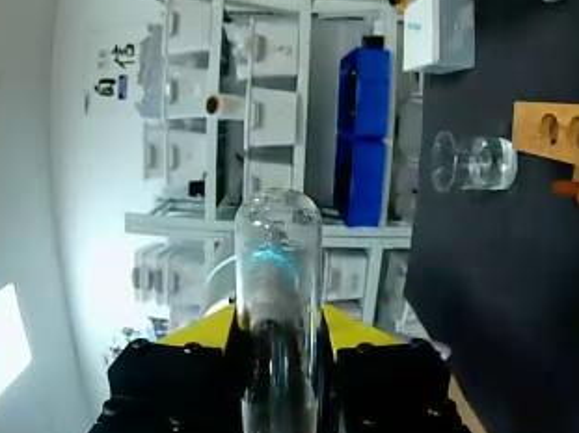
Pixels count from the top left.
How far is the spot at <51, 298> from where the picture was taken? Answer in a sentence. As far as I can tell, the spot at <51, 298> is 2.47 m from the camera.
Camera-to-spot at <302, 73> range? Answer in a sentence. The z-distance from the camera to the spot at <302, 73> is 1.72 m.
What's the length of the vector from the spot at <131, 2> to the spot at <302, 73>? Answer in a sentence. The direct distance between the spot at <131, 2> and the spot at <302, 73> works out to 1.32 m.
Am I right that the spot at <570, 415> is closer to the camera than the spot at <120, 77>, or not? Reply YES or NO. YES
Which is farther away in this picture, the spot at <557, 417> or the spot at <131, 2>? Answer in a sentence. Of the spot at <557, 417> and the spot at <131, 2>, the more distant from the viewpoint is the spot at <131, 2>.
